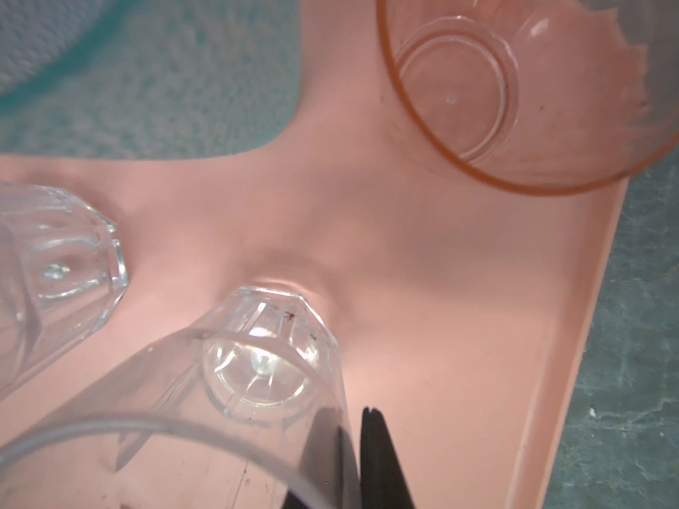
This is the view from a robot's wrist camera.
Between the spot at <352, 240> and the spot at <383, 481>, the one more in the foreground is the spot at <383, 481>.
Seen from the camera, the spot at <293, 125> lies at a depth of 140 mm.
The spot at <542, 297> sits 150 mm from the camera.
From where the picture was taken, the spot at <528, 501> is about 161 mm away.
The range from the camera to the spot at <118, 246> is 151 mm.
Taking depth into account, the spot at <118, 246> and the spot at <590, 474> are 256 mm apart.
